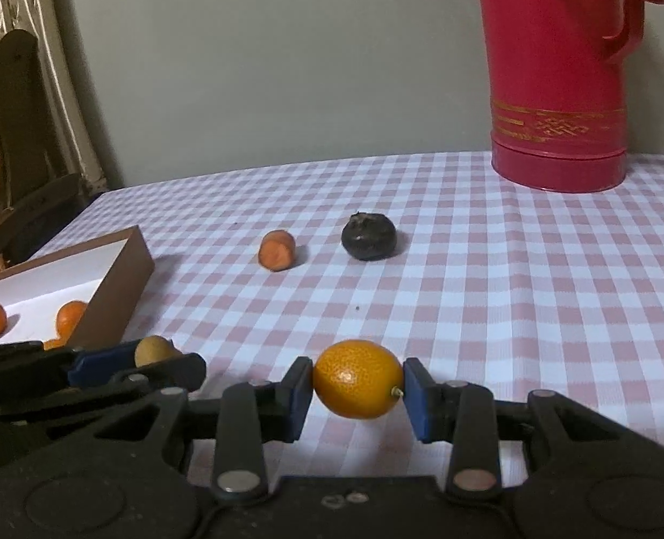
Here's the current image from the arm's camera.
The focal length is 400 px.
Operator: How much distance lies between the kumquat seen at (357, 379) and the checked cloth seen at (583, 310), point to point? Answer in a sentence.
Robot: Measured point to point, the kumquat seen at (357, 379) and the checked cloth seen at (583, 310) are 16.0 centimetres apart.
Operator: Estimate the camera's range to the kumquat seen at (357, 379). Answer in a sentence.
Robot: Along the camera's viewing axis, the kumquat seen at (357, 379) is 12.8 centimetres out.
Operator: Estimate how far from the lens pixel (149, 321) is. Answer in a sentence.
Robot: Pixel (149, 321) lies at roughly 29.3 centimetres from the camera.
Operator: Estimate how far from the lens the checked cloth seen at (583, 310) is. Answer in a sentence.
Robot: The distance between the lens and the checked cloth seen at (583, 310) is 20.3 centimetres.
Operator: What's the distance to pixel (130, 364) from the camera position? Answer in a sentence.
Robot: From the lens, pixel (130, 364) is about 18.0 centimetres away.
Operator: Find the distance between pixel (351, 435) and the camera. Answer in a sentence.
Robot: Along the camera's viewing axis, pixel (351, 435) is 17.7 centimetres out.
